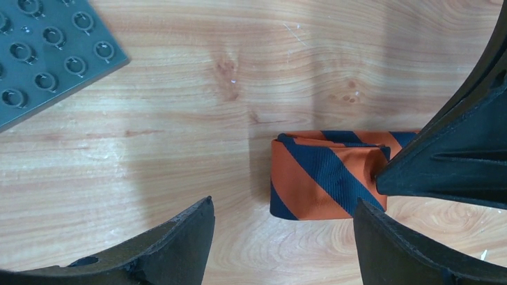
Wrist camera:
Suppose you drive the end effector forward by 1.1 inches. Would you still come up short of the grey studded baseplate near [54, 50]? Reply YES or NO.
YES
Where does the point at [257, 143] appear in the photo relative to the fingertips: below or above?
above
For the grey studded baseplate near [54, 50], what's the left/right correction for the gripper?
4.6 inches to the left
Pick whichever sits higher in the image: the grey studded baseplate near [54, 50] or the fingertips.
the grey studded baseplate near [54, 50]
